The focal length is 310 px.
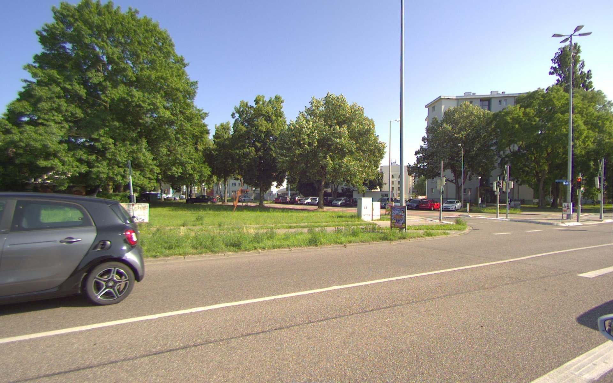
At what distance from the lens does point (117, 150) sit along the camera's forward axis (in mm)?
29033

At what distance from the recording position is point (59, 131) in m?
28.0

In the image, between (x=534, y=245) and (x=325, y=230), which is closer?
(x=534, y=245)

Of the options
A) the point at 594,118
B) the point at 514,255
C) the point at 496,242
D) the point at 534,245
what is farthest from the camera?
the point at 594,118

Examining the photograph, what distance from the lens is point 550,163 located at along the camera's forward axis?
4867cm

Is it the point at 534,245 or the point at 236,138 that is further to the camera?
the point at 236,138

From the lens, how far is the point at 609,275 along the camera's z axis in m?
6.20

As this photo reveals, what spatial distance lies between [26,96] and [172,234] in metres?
32.7

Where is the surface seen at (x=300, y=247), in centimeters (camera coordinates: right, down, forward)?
(-26, 157, 955)

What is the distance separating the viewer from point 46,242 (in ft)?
13.3

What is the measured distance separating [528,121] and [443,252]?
1810 inches

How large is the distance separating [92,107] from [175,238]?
3802cm

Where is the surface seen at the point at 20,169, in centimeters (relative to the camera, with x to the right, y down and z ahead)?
(-3290, -264, 3591)

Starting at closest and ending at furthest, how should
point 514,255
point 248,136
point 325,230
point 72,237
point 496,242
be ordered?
1. point 72,237
2. point 514,255
3. point 496,242
4. point 325,230
5. point 248,136

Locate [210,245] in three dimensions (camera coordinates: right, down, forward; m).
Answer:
(-2.66, 1.36, 8.54)

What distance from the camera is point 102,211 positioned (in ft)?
14.9

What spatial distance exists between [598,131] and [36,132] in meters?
67.5

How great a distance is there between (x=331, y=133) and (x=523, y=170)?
4121cm

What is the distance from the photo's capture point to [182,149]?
119ft

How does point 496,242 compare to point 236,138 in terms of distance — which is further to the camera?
point 236,138

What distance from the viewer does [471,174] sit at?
69584 millimetres

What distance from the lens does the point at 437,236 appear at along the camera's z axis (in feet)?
41.0

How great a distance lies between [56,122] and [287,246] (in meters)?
32.1
